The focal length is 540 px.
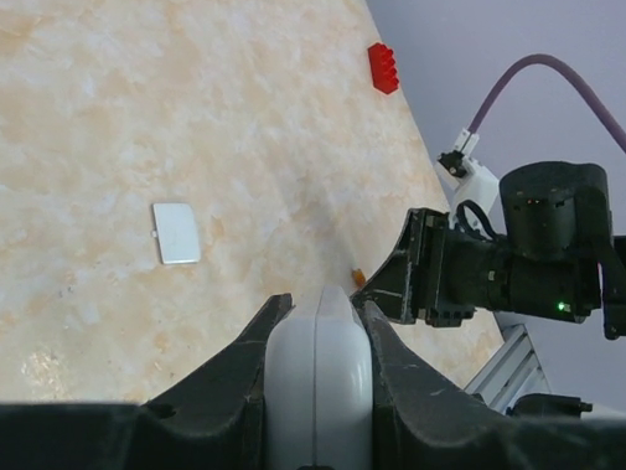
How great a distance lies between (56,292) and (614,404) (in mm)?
779

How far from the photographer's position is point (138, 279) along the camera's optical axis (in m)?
0.390

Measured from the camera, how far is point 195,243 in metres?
0.435

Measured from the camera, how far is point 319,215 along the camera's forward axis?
1.843 feet

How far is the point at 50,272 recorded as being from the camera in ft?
1.139

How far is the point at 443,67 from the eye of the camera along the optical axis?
2.665 feet

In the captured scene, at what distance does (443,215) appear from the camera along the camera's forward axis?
0.468 metres

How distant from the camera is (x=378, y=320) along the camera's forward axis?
132mm

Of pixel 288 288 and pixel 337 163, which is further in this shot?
pixel 337 163

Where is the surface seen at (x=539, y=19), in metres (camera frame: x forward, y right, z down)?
(0.716, 0.305, -0.290)

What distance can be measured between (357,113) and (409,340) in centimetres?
28.7

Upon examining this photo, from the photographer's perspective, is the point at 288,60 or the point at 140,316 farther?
the point at 288,60

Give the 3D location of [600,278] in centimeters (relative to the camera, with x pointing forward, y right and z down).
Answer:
(37.8, 20.6, 3.1)

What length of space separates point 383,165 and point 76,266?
425 millimetres

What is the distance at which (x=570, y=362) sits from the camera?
0.806 m

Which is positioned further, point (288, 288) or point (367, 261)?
point (367, 261)

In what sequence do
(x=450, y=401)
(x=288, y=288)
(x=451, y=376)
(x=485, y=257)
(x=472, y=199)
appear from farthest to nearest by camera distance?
1. (x=451, y=376)
2. (x=288, y=288)
3. (x=472, y=199)
4. (x=485, y=257)
5. (x=450, y=401)

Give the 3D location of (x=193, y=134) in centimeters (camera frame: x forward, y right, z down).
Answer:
(47.3, -10.4, -8.8)

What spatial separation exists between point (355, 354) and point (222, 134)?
1.434 ft

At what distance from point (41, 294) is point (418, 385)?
0.312 m

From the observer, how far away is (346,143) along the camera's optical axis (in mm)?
642

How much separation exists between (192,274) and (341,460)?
0.362 metres

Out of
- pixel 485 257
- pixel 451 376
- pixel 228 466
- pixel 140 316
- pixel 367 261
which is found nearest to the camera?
pixel 228 466
